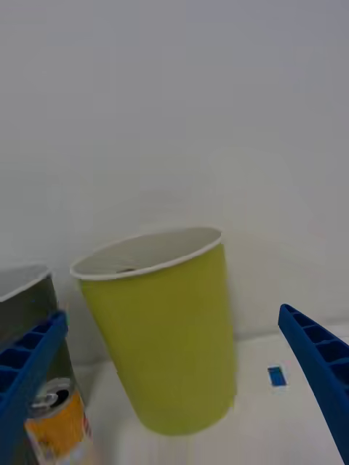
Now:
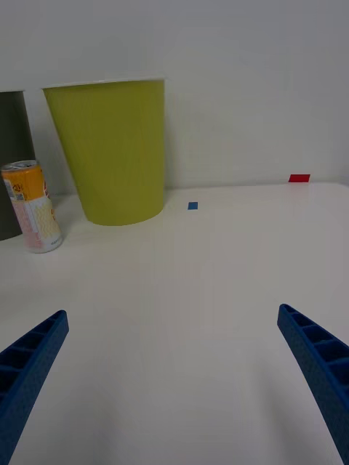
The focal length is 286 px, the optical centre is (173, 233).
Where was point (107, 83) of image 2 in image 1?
[162, 269]
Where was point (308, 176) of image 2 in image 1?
out of view
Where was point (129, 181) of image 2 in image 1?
[196, 377]
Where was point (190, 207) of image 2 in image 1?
[273, 381]
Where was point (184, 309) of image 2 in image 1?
out of view
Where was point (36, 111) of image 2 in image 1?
[65, 273]
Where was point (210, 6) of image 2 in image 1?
[255, 142]
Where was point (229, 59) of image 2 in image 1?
[285, 189]
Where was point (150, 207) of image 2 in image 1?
[225, 398]
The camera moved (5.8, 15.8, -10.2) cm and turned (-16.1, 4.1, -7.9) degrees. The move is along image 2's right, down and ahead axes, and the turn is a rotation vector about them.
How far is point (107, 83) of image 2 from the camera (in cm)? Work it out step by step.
Same point in image 1: (162, 269)
Lens distortion: small
Without the rotation = (162, 269) rotated by (16.1, -4.1, 7.9) degrees = (142, 185)
Parallax in y = 185 - 83 = 102 px
Pixels from centre = 185 - 233 = -48 px
Depth = (focal length · move down - pixels from centre · move ahead) / parallax = (286 · 15.8 - (-48) · (-10.2)) / 102 = (4518.8 - 489.6) / 102 = 4029.2 / 102 = 39.5 cm
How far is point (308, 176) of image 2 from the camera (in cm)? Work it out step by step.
Same point in image 1: out of view, so can't triangulate
Estimated depth ≈ 64.4 cm
